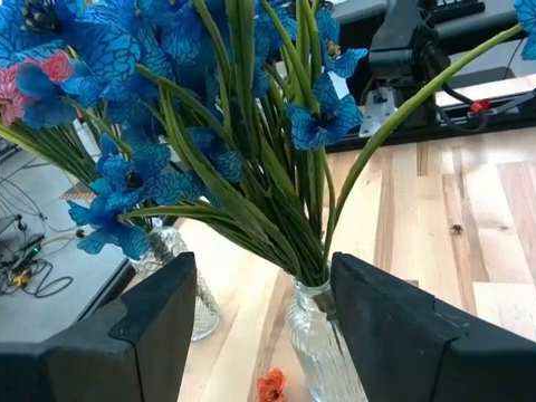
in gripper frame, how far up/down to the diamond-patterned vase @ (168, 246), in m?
0.098 down
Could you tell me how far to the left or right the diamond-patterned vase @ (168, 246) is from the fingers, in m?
0.071 to the left
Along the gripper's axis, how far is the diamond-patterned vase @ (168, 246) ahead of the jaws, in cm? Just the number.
20.9
